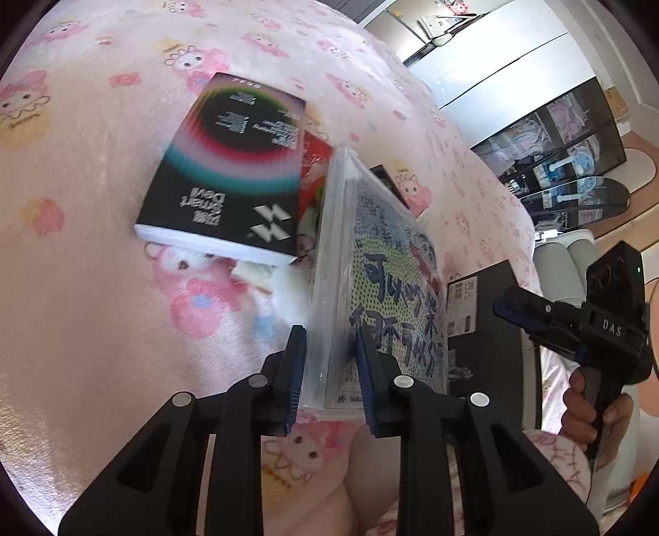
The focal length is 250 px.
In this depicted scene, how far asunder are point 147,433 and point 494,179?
1321mm

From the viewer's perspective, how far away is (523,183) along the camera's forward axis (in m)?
1.547

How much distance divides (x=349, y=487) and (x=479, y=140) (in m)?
2.086

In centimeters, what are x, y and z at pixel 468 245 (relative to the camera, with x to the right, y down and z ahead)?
(22.1, -3.8, 35.1)

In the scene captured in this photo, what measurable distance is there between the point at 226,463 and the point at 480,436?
0.062 metres

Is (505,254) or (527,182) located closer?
(505,254)

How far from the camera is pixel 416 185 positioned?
11.18 inches

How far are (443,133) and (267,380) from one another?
0.755m

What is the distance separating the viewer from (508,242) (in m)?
0.702

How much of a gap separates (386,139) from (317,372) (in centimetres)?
26.8

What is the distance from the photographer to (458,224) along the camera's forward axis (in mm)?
349

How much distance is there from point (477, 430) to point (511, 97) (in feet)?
6.865

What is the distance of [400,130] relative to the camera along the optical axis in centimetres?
30.6

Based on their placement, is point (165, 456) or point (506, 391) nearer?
point (165, 456)

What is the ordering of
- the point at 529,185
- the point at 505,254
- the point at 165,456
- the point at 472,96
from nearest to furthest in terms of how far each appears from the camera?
the point at 165,456
the point at 505,254
the point at 472,96
the point at 529,185

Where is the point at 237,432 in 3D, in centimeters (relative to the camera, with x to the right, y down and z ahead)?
(-2.3, 4.1, 5.1)

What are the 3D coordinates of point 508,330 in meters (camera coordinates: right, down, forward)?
(0.176, 0.059, 0.195)

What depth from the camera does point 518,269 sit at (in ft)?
2.139

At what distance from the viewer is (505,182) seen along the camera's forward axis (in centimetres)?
160.4

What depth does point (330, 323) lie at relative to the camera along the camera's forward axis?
0.122 meters

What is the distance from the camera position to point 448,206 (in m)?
0.340

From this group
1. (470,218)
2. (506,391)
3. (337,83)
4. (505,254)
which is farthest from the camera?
(505,254)

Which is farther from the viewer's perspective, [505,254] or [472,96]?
[472,96]
